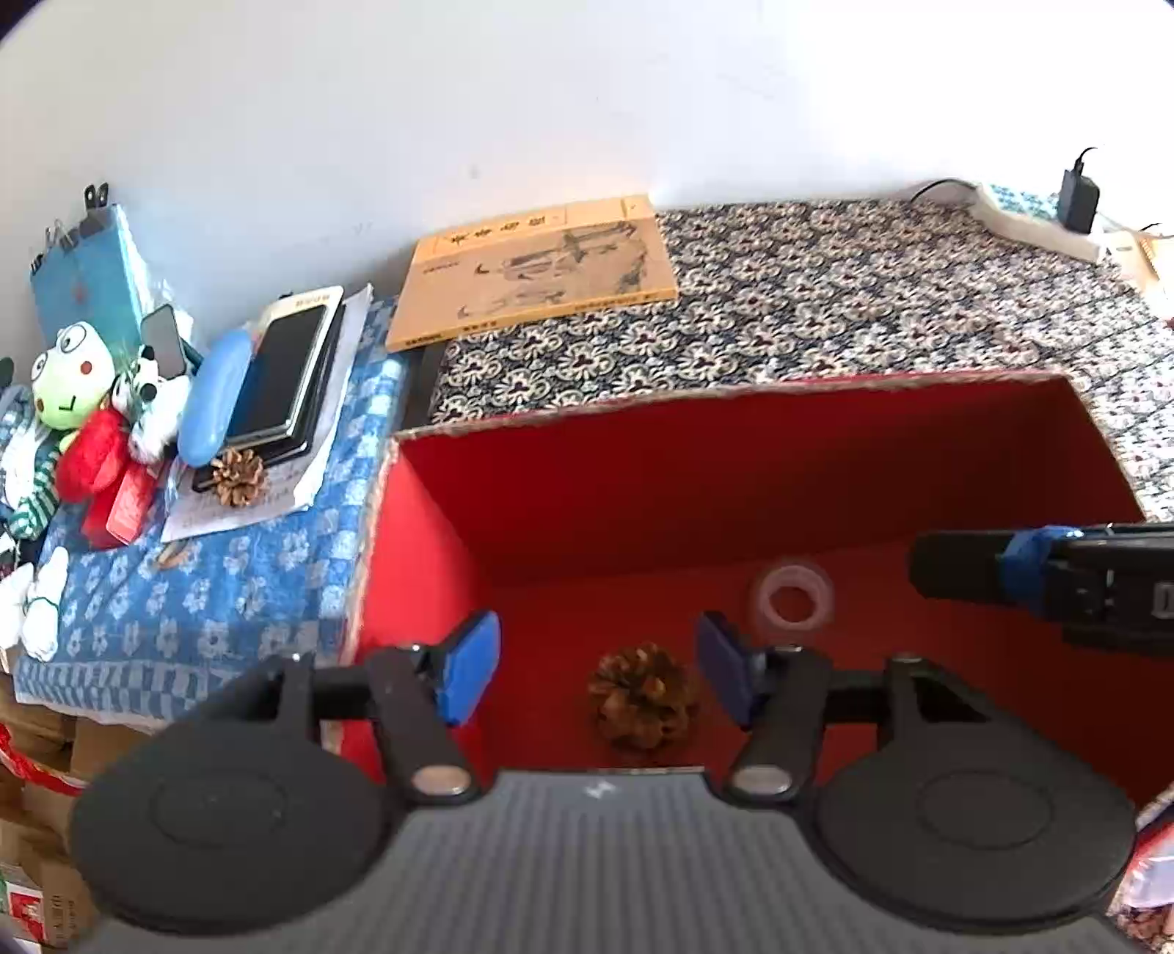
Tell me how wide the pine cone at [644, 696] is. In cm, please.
about 4.2 cm
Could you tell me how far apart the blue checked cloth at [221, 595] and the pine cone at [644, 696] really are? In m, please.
about 0.330 m
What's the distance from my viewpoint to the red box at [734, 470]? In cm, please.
about 20.7 cm
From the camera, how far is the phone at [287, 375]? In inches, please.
about 16.6 in
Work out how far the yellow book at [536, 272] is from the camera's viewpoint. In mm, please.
about 444 mm
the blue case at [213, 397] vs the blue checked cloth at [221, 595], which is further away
the blue case
